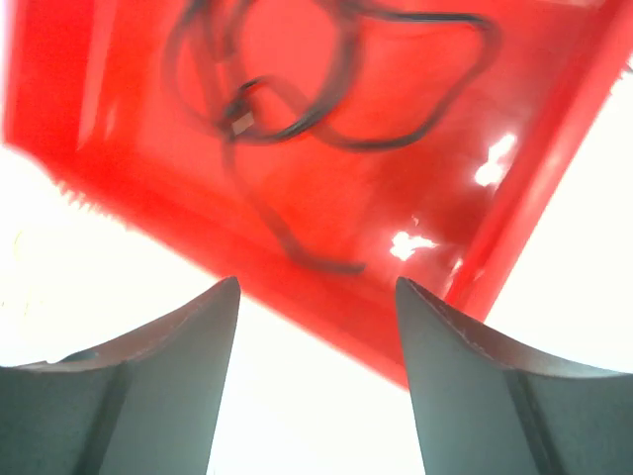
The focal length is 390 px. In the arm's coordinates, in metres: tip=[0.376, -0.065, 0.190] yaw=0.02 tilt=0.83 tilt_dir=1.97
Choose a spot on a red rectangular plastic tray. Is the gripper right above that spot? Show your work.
Red rectangular plastic tray: at (460, 197)
Going straight down, the gripper lands at: (399, 238)
Gap right in the picture ≈ 0.046 m
Gap up in the picture ≈ 0.033 m
Picture right, in the arm's axes = (cos(yaw), sin(yaw)) = (cos(0.02), sin(0.02)) = (1.000, 0.020)
Picture up, in the arm's axes = (-sin(yaw), cos(yaw)) = (-0.020, 1.000)
Move = gap right × picture right + gap up × picture up = 0.046 × (1.000, 0.020) + 0.033 × (-0.020, 1.000) = (0.045, 0.034) m
New position = tip + move = (0.376, -0.065) + (0.045, 0.034) = (0.421, -0.031) m
Distance to move = √(0.045² + 0.034²) = 0.056 m
Lined up (within 0.02 m)? 0.056 ≥ 0.02, so no
